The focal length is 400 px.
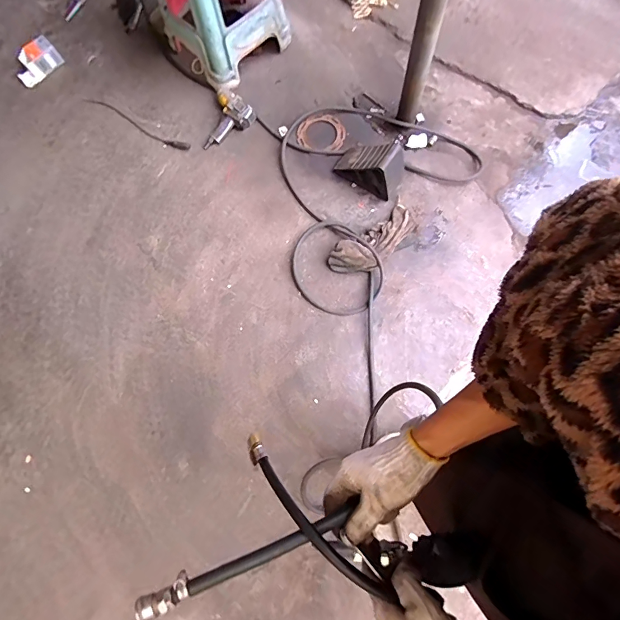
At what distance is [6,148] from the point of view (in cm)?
165.7

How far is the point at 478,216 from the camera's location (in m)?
1.511

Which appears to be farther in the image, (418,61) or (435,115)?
(435,115)

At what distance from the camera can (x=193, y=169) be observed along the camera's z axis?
159.2cm

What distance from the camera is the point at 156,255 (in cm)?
151.3

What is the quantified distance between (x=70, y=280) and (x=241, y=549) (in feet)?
3.757

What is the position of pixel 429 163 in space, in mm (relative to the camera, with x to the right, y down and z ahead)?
(466, -573, 1552)

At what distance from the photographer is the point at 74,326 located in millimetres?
1467

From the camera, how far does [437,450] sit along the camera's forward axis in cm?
41.2

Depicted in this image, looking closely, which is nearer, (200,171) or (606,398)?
(606,398)

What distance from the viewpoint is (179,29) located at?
61.30 inches

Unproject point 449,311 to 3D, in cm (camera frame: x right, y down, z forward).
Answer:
(49.6, 0.7, 141.5)

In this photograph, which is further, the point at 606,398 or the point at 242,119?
the point at 242,119

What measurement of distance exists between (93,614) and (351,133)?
1918mm

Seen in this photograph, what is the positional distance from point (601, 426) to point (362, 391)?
1.202m

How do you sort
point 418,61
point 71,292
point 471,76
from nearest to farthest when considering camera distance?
point 418,61 → point 71,292 → point 471,76

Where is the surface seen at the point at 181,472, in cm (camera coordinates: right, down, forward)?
(-43.1, 54.3, 132.9)

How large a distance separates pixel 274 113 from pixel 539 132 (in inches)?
42.41

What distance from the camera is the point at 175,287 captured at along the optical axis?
1.472m

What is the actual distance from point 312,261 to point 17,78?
1595mm

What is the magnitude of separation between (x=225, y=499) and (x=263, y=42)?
68.27 inches

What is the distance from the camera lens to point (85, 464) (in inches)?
52.60

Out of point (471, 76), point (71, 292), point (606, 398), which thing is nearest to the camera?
point (606, 398)
